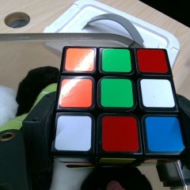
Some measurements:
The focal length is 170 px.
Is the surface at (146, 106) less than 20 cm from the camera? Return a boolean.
true
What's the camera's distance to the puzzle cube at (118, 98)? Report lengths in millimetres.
Its depth is about 85 mm.
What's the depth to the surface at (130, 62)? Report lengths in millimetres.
I'd estimate 95 mm.
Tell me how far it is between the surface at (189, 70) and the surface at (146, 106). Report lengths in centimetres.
It comes to 28.7 cm.
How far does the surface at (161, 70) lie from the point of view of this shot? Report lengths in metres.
Approximately 0.093 m.
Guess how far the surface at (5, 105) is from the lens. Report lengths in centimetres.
I'd say 14.7 cm.
